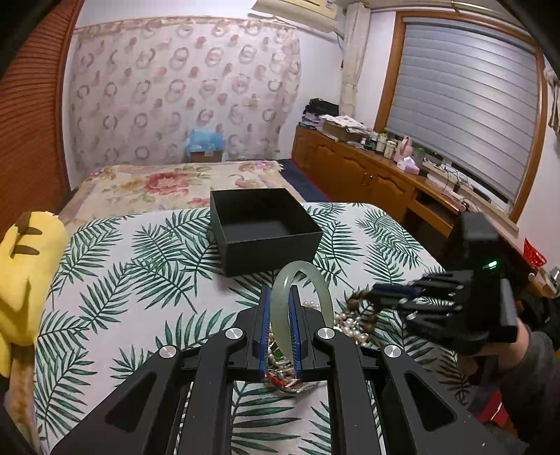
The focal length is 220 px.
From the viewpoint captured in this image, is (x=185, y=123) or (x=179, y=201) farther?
(x=185, y=123)

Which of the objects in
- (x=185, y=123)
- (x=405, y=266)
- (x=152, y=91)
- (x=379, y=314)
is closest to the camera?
(x=379, y=314)

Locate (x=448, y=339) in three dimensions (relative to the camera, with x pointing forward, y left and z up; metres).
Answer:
(0.129, -0.148, -0.089)

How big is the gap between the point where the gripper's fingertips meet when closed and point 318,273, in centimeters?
3.4

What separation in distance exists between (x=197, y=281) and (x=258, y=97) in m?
2.122

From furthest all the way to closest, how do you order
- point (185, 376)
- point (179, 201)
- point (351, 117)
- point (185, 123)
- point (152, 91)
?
point (351, 117), point (185, 123), point (152, 91), point (179, 201), point (185, 376)

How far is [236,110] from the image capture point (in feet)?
5.945

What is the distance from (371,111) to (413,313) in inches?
85.97

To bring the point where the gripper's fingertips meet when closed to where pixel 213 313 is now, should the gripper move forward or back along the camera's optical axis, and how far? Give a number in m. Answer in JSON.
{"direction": "forward", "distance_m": 0.086}

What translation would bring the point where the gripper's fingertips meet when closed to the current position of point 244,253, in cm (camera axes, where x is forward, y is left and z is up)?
(11.4, 4.0, 1.7)

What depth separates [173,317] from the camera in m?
0.200

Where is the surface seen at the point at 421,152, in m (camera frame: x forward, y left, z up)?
(1.313, -1.106, 0.672)

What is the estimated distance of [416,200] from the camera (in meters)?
1.176

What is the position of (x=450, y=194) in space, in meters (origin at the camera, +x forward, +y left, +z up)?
(1.151, -1.216, 0.312)

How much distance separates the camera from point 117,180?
3.092 ft

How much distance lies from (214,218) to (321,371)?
0.839 ft

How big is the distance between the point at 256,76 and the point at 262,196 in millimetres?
1994

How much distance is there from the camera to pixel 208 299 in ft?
0.754

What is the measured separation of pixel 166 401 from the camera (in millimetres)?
45

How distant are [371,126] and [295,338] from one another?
223.5 centimetres

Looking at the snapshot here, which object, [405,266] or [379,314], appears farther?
[405,266]

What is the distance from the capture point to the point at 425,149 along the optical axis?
1.403 m

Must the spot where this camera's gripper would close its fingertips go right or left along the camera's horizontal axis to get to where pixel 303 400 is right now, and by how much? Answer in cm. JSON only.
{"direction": "right", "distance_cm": 2.2}

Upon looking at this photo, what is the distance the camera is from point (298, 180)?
1350 millimetres

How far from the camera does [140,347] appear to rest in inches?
6.35

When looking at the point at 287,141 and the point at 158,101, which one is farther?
the point at 287,141

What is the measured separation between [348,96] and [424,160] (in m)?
1.027
